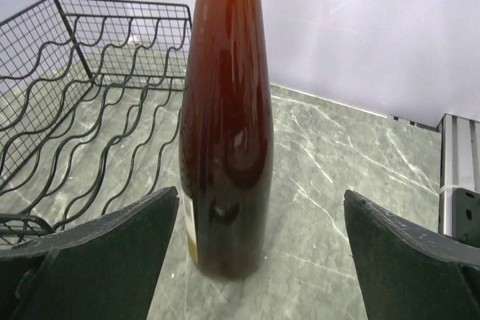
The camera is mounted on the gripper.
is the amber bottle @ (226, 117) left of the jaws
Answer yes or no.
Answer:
yes
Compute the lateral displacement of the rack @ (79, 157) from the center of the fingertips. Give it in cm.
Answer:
left: 26.2 centimetres
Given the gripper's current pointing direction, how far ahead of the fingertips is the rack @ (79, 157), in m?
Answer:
0.171 metres
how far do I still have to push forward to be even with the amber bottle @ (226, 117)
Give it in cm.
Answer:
5.4 centimetres
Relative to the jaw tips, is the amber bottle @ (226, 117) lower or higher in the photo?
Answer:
higher
